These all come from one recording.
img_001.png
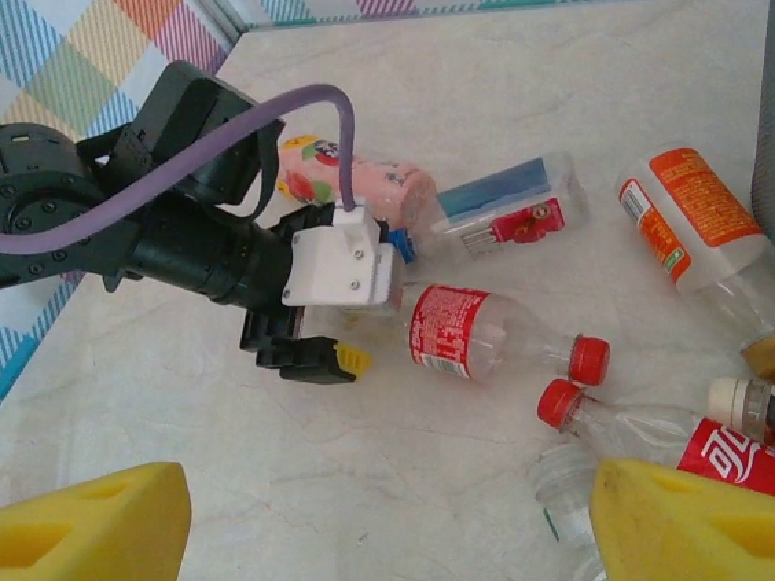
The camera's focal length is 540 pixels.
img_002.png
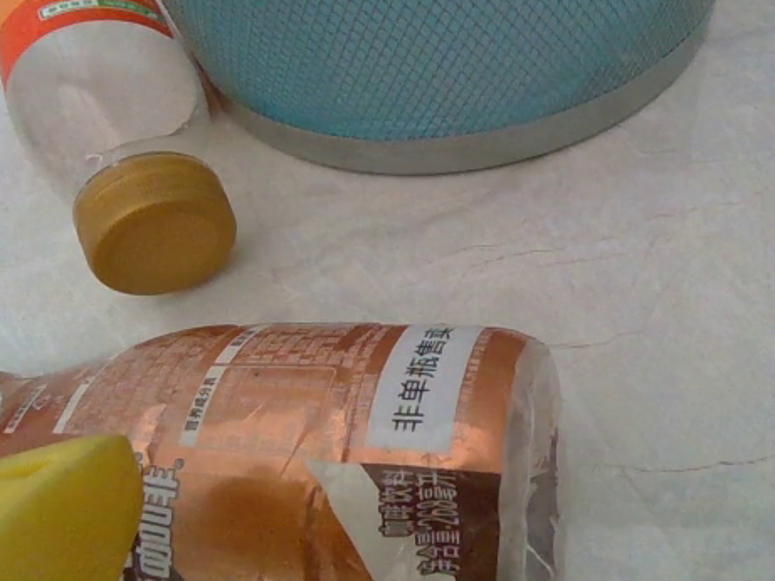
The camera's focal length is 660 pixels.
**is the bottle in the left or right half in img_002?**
Left

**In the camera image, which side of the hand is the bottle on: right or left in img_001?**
Right

